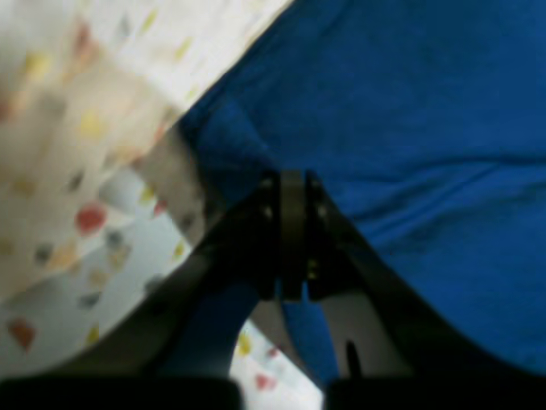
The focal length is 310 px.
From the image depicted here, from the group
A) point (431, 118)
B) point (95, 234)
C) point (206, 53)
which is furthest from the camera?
point (431, 118)

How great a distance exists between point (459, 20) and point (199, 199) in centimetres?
28.9

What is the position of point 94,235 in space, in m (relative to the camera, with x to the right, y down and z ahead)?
(-0.093, 0.016, 0.165)

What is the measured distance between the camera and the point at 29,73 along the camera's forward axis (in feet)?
0.540

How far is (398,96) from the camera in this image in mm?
247

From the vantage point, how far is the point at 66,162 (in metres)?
0.166

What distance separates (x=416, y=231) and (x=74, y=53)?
256 mm

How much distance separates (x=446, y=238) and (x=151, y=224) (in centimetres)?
22.2

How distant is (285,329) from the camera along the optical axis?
0.190 meters

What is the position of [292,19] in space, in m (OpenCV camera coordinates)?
(0.014, -0.135, 0.226)

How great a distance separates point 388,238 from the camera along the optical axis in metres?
0.232

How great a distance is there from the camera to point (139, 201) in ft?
0.575

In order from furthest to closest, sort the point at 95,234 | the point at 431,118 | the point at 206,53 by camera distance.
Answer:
the point at 431,118 → the point at 206,53 → the point at 95,234

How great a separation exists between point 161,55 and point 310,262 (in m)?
0.162

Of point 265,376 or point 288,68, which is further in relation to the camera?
point 288,68

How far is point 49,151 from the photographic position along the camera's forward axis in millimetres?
164

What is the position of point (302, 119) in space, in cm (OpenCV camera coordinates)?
(2.1, -6.0, 21.8)

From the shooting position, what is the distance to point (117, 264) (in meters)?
0.167

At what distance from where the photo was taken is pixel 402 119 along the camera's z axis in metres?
0.245

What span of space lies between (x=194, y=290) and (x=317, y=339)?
15.1cm

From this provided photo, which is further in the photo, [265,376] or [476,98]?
[476,98]

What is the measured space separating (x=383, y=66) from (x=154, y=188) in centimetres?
19.9

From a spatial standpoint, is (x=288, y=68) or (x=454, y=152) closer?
(x=288, y=68)
